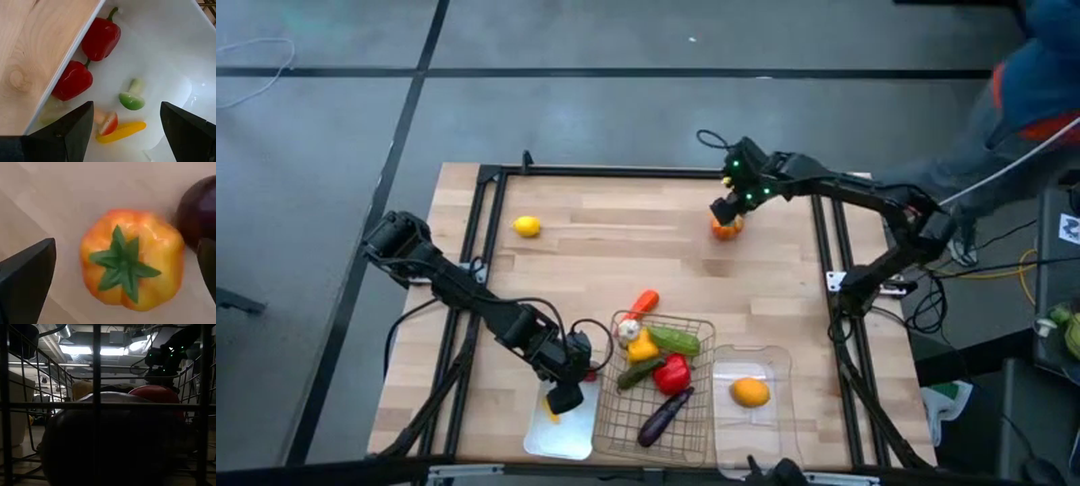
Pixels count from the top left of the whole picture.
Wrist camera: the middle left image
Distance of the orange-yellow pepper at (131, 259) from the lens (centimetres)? It's 14.5 centimetres away.
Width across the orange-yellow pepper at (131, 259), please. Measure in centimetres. Approximately 7.4 centimetres.
